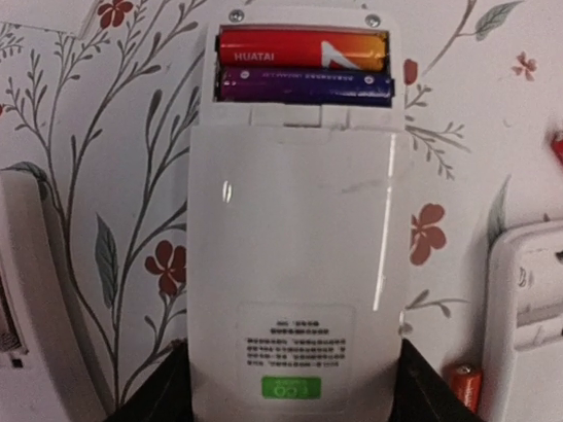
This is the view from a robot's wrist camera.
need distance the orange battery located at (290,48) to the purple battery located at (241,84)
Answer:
That's roughly 0.6 inches.
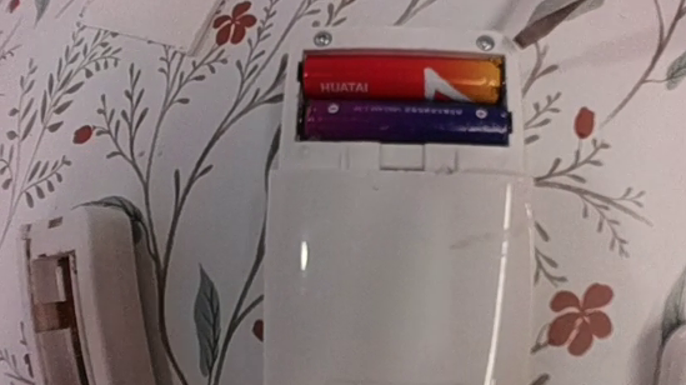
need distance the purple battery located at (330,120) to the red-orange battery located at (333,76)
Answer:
That's roughly 0.4 inches.
